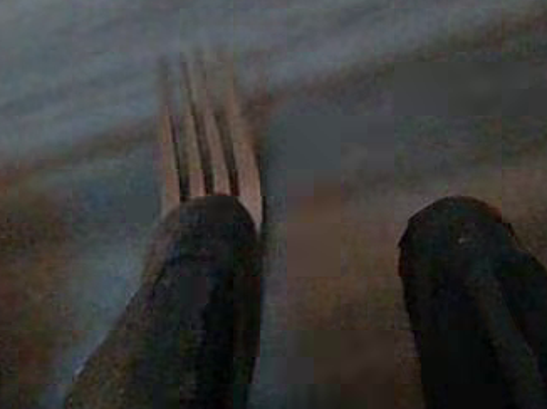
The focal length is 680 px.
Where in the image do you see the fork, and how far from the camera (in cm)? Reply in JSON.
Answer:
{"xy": [202, 136], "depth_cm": 15.5}

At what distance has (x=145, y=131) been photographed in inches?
6.49

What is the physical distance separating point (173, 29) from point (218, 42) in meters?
0.021

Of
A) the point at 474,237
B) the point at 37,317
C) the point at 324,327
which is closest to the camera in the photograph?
the point at 474,237

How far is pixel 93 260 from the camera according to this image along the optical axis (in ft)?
0.470

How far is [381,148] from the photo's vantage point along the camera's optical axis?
13.5 cm

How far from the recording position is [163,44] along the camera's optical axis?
0.189 meters

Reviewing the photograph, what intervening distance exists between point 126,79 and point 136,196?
0.153ft

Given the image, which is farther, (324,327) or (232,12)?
(232,12)

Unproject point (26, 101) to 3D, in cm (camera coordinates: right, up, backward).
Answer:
(-7.2, 3.0, -19.6)

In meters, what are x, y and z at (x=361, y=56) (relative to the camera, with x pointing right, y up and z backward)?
(0.020, 0.034, -0.155)

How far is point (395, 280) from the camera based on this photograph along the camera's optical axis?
0.114 meters

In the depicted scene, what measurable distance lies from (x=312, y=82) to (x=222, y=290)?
0.088 metres

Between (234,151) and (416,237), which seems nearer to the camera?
(416,237)

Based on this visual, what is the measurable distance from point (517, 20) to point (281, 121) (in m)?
0.056

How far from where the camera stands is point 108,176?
0.159 metres

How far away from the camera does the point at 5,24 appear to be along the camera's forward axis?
9.48 inches

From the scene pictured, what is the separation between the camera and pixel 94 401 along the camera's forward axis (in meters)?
0.062
